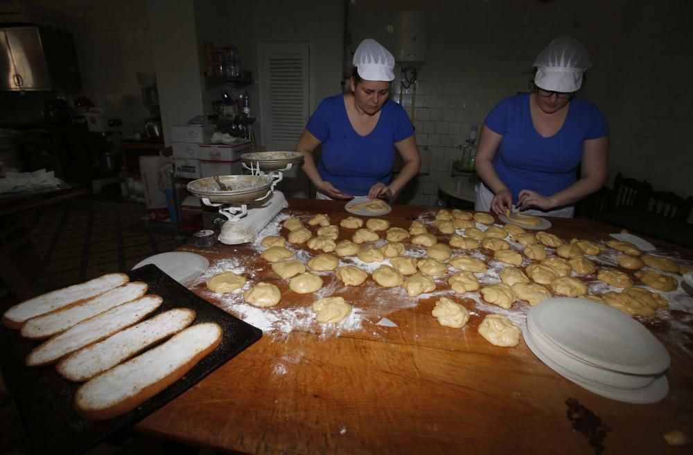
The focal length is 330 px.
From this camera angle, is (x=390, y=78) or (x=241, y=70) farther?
(x=241, y=70)

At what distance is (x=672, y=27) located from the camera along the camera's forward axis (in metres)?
3.08

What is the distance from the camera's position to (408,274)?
1.56 m

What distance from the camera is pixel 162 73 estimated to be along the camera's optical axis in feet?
15.9

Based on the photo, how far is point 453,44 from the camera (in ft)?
16.2

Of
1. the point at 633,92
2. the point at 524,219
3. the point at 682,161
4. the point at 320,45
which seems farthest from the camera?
the point at 320,45

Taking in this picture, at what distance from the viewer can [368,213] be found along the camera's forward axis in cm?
223

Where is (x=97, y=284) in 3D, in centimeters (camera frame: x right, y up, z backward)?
(-99, -23, -132)

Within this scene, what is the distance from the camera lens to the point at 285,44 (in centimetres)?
519

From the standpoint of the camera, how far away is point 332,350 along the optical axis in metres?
1.07

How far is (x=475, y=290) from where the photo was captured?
1429mm

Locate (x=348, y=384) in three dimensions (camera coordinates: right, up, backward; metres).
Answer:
(0.00, -0.44, -0.94)

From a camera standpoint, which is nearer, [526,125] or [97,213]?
[526,125]

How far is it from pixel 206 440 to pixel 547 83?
244cm

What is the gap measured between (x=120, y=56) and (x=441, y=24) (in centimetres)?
594

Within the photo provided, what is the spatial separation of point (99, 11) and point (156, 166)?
3852 mm

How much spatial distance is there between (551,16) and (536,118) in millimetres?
3650

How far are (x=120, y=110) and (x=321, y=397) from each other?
724cm

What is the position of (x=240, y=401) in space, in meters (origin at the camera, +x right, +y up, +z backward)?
(-0.28, -0.46, -0.87)

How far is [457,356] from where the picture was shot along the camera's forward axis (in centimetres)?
106

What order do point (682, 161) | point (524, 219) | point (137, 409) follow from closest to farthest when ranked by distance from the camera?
point (137, 409) → point (524, 219) → point (682, 161)

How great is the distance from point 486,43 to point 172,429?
18.9 ft

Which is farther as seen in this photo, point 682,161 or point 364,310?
point 682,161
